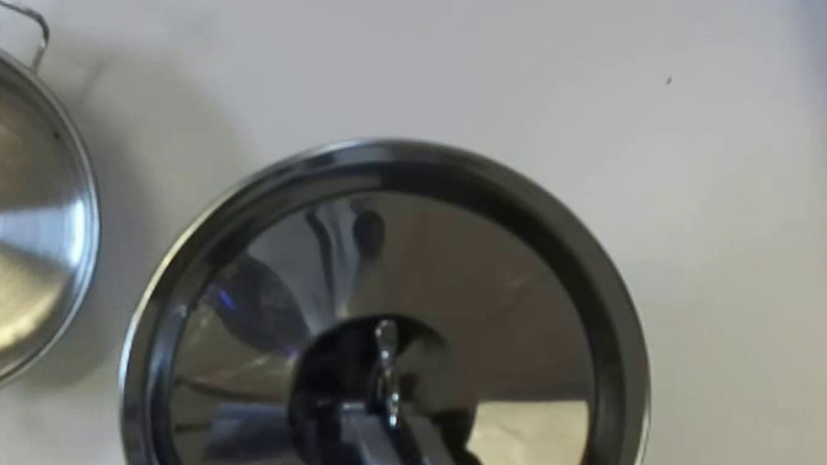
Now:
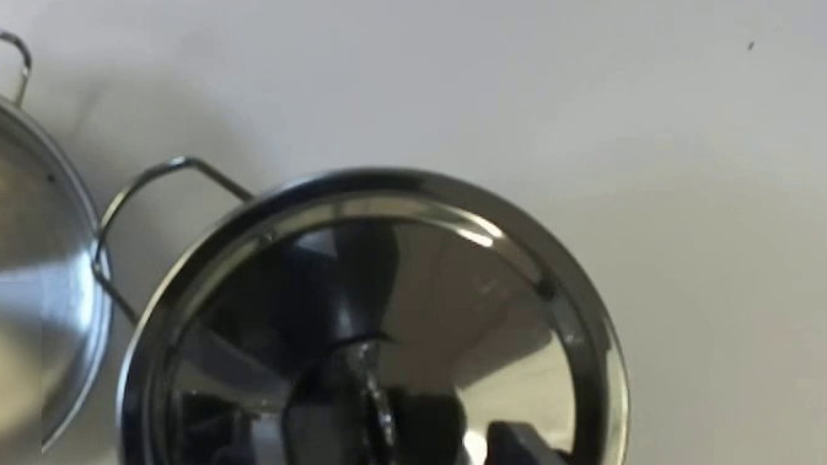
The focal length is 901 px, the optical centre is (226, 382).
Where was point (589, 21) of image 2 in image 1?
[531, 45]
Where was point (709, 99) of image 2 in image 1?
[628, 122]
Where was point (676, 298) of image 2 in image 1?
hidden
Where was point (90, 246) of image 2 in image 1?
[84, 197]
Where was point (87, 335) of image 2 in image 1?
[75, 273]
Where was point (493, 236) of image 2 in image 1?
moved
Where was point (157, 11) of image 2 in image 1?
out of view
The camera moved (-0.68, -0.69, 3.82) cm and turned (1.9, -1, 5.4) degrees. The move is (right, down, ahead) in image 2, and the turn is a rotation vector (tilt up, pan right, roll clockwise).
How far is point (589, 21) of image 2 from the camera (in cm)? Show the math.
Same point in image 1: (531, 45)
Lens distortion: small
Without the rotation = (531, 45) rotated by (-1.9, 1, -5.4) degrees = (513, 49)
Shift in x = 513 - 589 = -76 px
Pixels from centre = 513 - 226 = 287 px
Depth = (focal length * move right - pixels from centre * move ahead) / shift = (901 * (-0.68) - 287 * 3.82) / (-76) = (-612.68 - 1096.34) / (-76) = -1709.02 / (-76) = 22.5 cm
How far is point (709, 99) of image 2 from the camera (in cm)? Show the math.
Same point in image 1: (628, 122)
Lens distortion: small
Without the rotation = (628, 122) rotated by (-1.9, 1, -5.4) degrees = (618, 115)
Shift in x = 618 - 709 = -91 px
Pixels from centre = 618 - 226 = 392 px
Depth = (focal length * move right - pixels from centre * move ahead) / shift = (901 * (-0.68) - 392 * 3.82) / (-91) = (-612.68 - 1497.44) / (-91) = -2110.12 / (-91) = 23.2 cm
